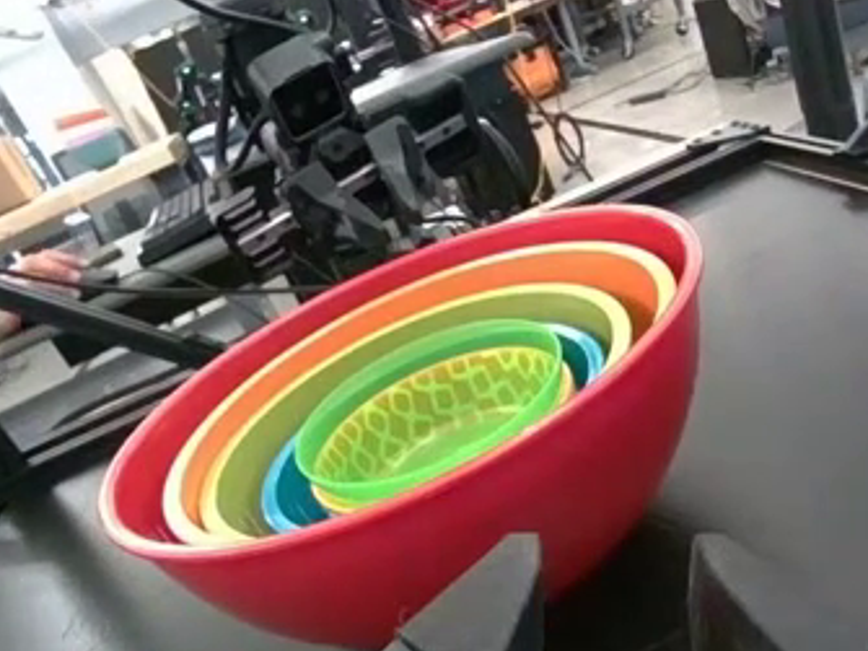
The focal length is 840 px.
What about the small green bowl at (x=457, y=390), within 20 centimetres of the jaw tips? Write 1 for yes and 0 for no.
0
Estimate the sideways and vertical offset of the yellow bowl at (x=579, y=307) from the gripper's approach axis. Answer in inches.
The in-plane displacement from the gripper axis to the yellow bowl at (x=579, y=307) amounts to 0.6 inches to the right and 1.0 inches down.
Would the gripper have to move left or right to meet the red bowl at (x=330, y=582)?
Looks like left.
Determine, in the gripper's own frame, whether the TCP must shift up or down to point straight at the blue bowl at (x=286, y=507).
In the gripper's own frame, pointing straight at the blue bowl at (x=286, y=507) requires the gripper to move down.
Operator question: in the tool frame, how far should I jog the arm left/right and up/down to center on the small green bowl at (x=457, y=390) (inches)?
You'd move 1.6 inches to the left and 2.7 inches down.
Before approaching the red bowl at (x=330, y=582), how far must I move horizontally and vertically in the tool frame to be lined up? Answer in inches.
The alignment correction needed for the red bowl at (x=330, y=582) in the end effector's frame is 2.7 inches to the left and 3.0 inches down.
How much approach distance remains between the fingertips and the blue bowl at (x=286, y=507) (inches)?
Around 8.5 inches to go.
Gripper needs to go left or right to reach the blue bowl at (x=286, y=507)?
Hmm, left.
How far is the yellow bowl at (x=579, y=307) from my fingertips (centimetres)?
My estimate: 27.5 centimetres.
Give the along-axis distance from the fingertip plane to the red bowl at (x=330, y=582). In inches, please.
4.9 inches more.
